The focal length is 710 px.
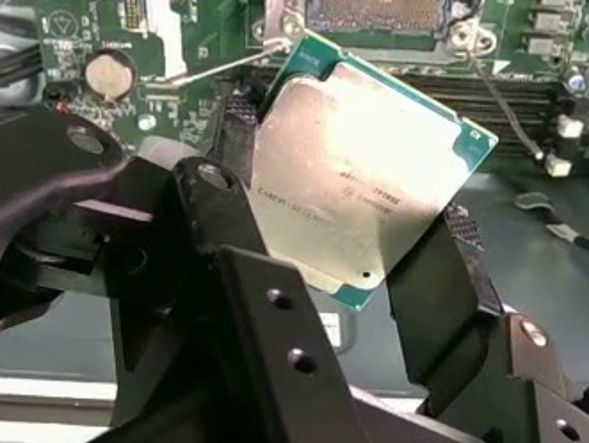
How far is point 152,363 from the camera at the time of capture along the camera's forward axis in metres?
0.102

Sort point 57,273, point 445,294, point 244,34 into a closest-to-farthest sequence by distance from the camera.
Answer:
point 57,273, point 445,294, point 244,34

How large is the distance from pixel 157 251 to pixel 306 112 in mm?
45

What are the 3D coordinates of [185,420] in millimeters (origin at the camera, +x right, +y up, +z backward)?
(-12, -21, -75)

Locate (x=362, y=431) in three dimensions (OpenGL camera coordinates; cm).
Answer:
(0.7, -2.2, -7.5)

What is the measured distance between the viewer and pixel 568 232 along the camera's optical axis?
30.2cm

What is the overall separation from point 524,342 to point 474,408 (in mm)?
16

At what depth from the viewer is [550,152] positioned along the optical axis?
12.43 inches

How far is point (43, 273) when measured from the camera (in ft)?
0.340

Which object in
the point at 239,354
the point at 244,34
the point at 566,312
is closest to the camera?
the point at 239,354

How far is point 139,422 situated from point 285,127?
0.080m

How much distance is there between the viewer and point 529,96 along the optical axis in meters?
0.311

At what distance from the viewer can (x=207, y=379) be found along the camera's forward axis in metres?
0.083

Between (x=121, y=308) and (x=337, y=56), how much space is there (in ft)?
0.211

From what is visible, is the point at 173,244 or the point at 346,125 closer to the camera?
the point at 173,244

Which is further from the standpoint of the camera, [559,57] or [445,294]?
[559,57]

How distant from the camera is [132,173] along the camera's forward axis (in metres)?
0.117

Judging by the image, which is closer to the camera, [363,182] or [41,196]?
[41,196]

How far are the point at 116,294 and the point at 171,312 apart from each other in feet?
0.045

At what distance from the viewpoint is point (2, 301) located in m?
0.100

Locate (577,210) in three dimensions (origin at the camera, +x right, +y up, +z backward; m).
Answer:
(0.127, 0.005, -0.317)

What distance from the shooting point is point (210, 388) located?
81mm

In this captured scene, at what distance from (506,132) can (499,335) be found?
0.215 metres
